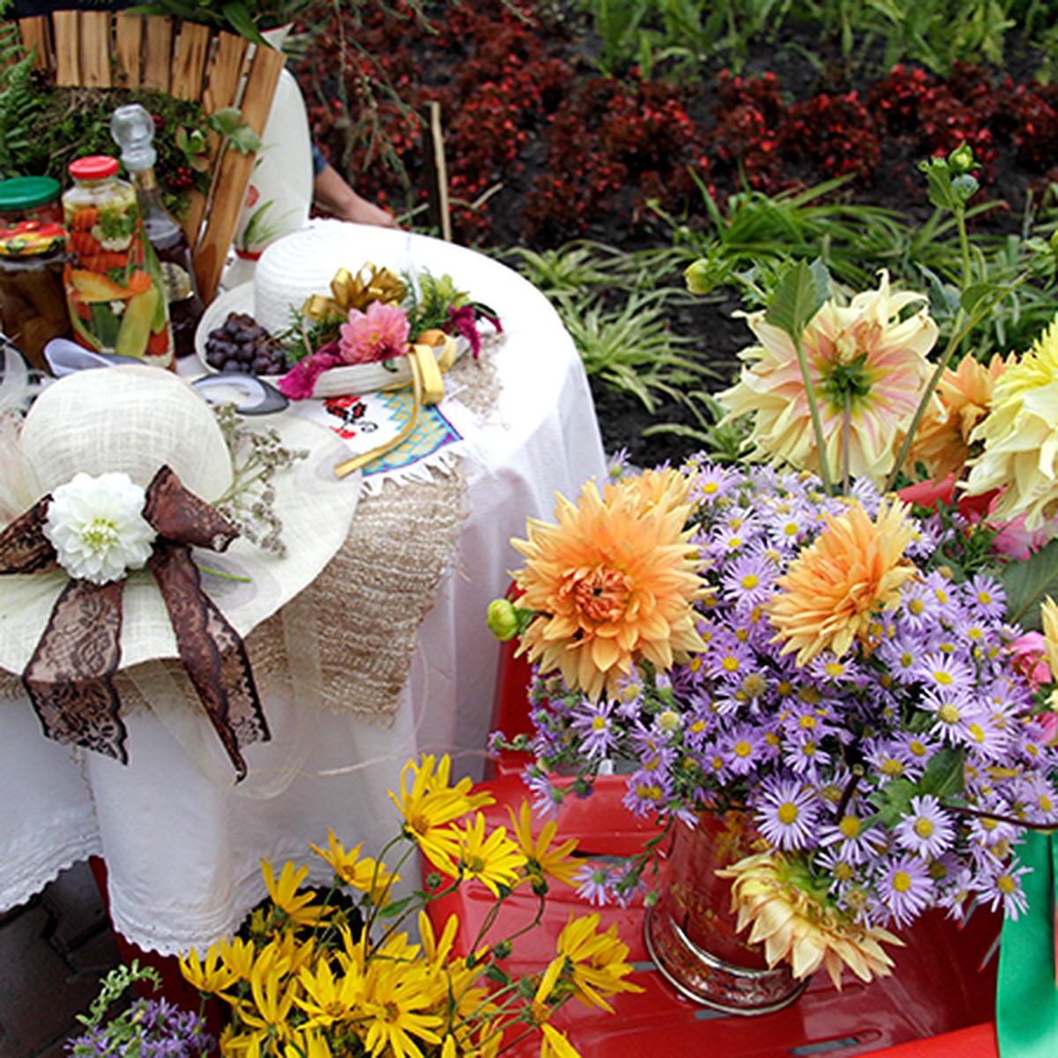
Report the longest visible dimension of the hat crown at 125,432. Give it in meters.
0.19 meters
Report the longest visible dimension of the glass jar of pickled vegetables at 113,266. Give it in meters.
0.23 meters
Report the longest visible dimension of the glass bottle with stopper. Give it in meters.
0.30 meters
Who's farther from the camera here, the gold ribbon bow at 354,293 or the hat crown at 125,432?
the gold ribbon bow
